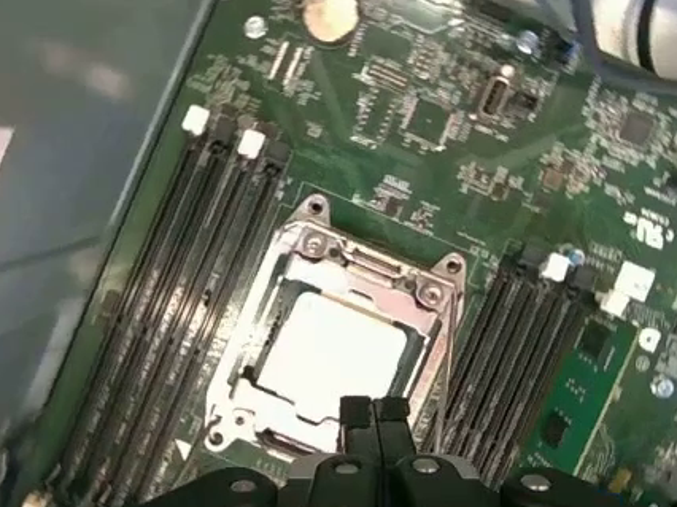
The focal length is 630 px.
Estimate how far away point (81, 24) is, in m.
0.138
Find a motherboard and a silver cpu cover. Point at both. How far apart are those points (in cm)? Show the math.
Motherboard: at (398, 197), depth: about 23.4 cm
Silver cpu cover: at (342, 318), depth: about 22.6 cm
Gap across the image: about 4.8 cm
Depth gap = 23.4 - 22.6 = 0.8 cm
Total distance = sqrt(gap across the image^2 + depth gap^2) = sqrt(4.8^2 + 0.8^2) = 4.9 cm
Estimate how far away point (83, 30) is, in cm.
14.0
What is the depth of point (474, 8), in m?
0.234
